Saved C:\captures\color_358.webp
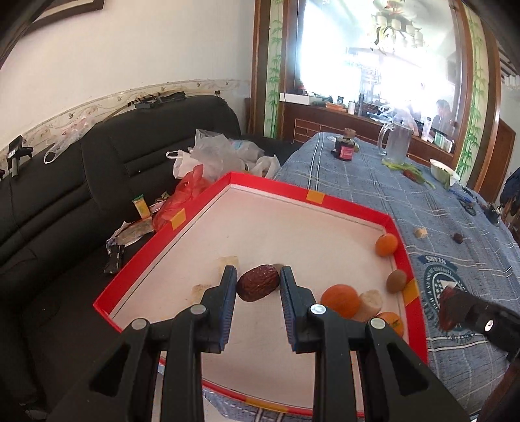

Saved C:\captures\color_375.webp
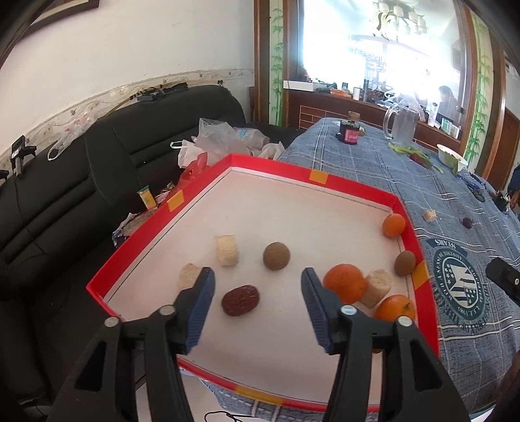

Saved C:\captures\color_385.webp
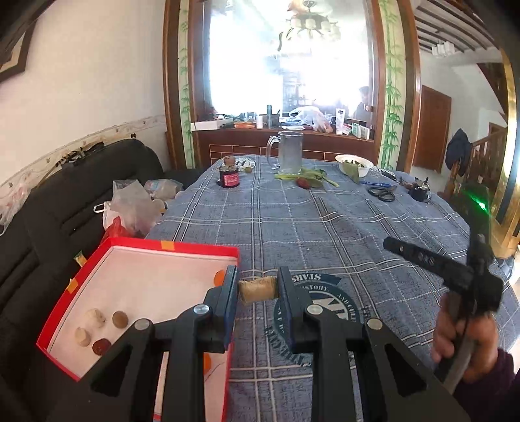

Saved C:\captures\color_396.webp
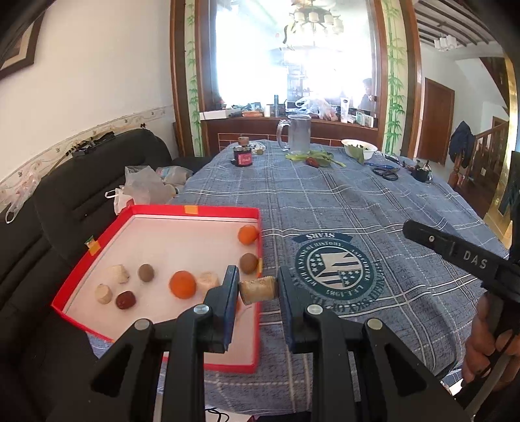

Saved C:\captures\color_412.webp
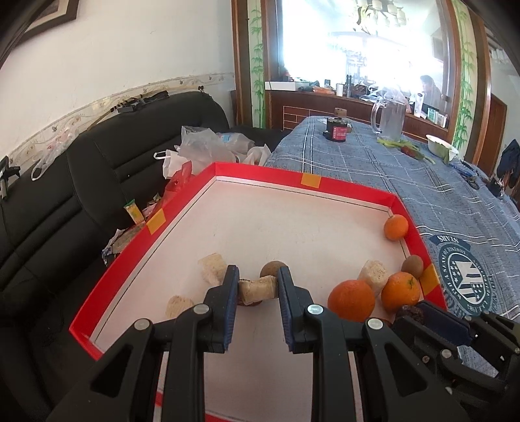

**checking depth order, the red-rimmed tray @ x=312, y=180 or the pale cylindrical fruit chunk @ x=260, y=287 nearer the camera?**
pale cylindrical fruit chunk

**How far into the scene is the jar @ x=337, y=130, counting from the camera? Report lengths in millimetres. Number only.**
454

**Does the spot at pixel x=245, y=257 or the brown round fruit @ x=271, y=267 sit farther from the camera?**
spot at pixel x=245, y=257

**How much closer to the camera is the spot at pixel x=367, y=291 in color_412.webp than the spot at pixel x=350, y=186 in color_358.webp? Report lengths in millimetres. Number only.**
272

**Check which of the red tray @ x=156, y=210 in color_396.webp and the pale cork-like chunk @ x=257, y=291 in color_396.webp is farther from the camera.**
red tray

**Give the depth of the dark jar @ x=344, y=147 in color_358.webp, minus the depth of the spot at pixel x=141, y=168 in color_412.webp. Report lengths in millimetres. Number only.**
-300

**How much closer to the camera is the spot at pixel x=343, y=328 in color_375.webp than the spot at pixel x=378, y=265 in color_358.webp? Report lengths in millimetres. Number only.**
139

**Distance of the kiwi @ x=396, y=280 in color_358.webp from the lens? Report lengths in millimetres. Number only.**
166

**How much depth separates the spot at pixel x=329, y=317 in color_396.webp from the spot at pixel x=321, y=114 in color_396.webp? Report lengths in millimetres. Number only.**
1000

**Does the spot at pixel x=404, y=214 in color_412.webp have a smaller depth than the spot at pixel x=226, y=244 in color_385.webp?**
yes

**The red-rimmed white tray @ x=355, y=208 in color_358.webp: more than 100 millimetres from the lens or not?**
yes

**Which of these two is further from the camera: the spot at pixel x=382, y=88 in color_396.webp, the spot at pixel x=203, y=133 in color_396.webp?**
spot at pixel x=203, y=133 in color_396.webp

